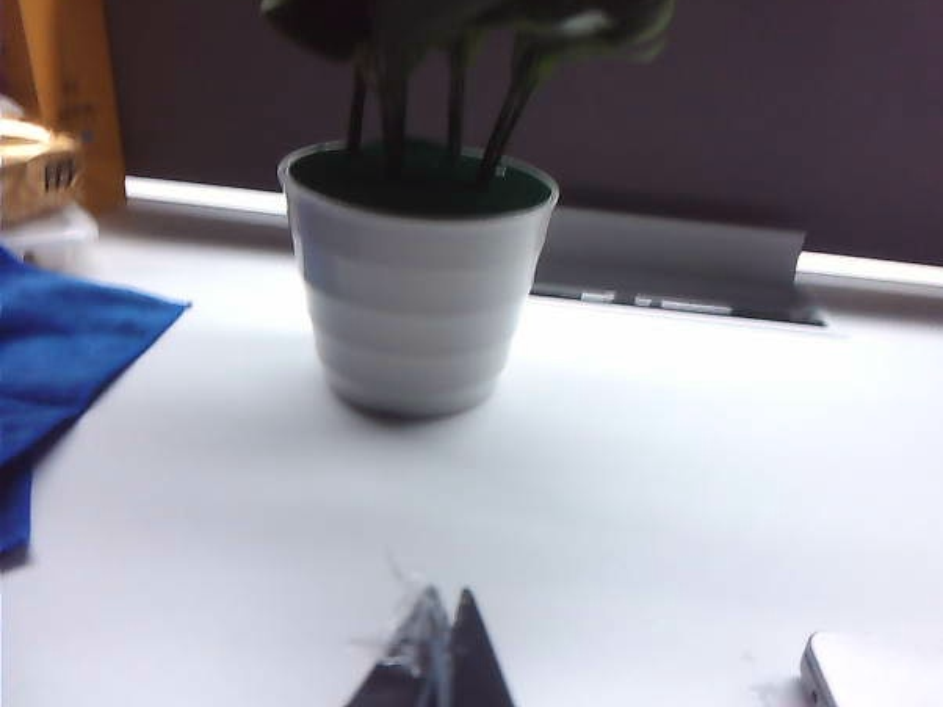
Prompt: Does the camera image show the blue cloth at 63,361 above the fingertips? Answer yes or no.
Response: Yes

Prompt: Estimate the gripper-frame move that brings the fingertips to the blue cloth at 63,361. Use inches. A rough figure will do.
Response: 10 inches to the left, 6 inches down, 12 inches forward

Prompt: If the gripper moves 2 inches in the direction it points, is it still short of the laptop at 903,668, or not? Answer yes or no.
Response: Yes

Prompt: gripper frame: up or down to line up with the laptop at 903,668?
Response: Down

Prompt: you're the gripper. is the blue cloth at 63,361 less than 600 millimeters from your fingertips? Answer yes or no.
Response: Yes

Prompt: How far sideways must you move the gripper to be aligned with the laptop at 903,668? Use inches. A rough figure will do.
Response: 6 inches to the right

